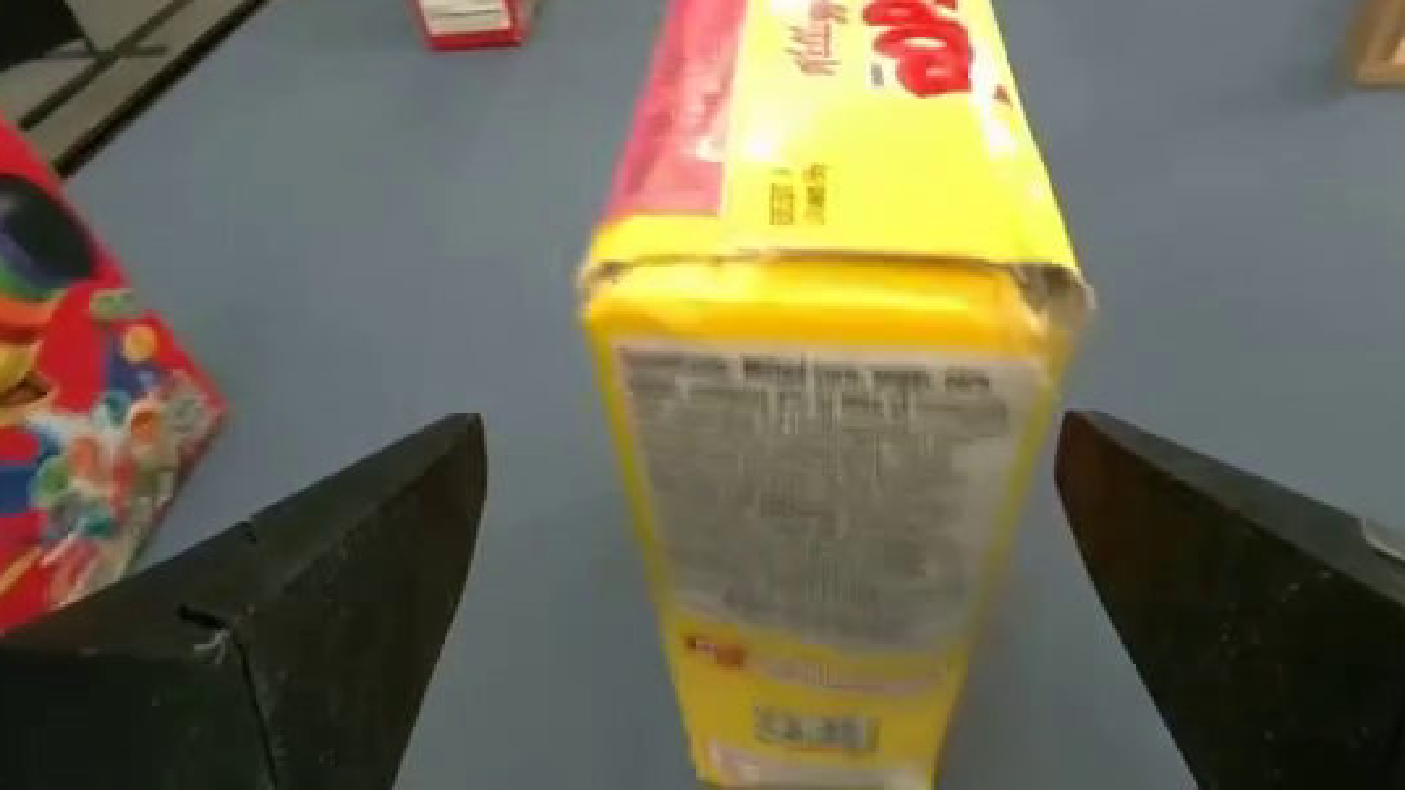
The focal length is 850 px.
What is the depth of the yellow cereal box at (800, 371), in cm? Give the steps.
Physical span ≈ 4.5 cm
Edge pixels: (610, 420), (1092, 297)
Span in pixels = √((1092 - 610)² + (420 - 297)²) = 497 px
Depth = focal length × physical span / span in pixels = 850 × 4.5 / 497 = 7.7 cm
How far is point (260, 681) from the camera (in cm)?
6.2
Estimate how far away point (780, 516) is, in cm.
9.0
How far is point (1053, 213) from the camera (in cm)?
7.6
